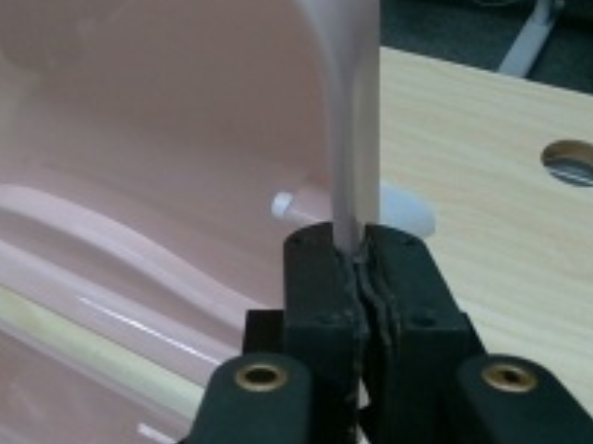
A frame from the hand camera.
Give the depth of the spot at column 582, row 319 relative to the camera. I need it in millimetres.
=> 359
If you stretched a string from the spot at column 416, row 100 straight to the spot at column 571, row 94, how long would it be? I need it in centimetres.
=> 12.1
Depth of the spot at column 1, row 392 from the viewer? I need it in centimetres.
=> 29.6
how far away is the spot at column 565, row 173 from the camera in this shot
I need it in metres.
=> 0.451
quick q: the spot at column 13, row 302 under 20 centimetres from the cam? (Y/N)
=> N
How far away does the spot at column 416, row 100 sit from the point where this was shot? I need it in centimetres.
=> 50.3
